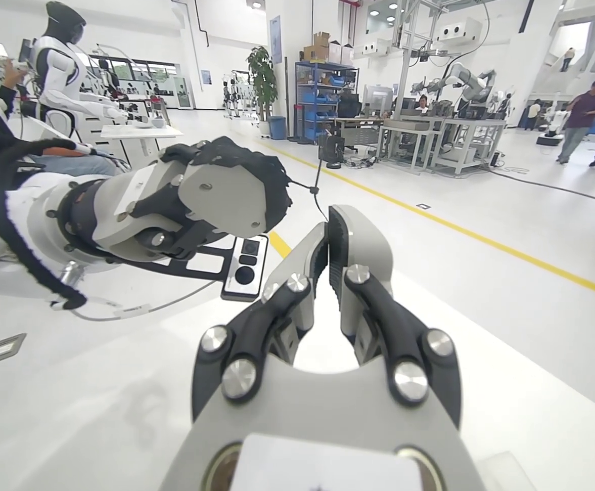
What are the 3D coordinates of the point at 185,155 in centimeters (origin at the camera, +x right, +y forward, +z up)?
(-6.8, 14.4, 5.7)

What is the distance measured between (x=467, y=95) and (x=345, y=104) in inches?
80.64

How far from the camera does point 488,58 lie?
392.1 centimetres

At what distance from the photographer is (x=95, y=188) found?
0.562 feet

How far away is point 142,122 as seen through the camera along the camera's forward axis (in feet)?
7.98

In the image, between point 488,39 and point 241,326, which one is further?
point 488,39

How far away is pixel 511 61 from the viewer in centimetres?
371.8

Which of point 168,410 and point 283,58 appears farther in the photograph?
point 283,58

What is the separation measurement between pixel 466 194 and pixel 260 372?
3.30m

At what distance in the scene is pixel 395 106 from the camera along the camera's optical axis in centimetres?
359.3

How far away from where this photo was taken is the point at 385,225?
1943 mm

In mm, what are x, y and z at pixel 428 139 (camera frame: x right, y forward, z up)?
(2077, 3128, 1674)

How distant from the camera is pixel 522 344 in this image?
100.8 centimetres

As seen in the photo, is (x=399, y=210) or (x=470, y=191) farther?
(x=470, y=191)

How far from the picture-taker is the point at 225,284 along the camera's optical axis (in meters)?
0.23

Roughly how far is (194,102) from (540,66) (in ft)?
25.37

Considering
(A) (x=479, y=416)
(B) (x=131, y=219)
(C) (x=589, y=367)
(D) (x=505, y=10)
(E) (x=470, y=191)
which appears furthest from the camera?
(D) (x=505, y=10)

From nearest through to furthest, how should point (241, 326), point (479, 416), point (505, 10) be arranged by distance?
1. point (241, 326)
2. point (479, 416)
3. point (505, 10)

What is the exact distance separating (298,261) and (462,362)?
36.1 cm

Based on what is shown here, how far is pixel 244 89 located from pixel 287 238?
5518mm

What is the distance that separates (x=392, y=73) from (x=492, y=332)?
539.2 centimetres

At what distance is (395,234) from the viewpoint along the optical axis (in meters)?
1.82

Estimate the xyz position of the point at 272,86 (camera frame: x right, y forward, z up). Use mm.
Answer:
(-515, 4581, 3455)
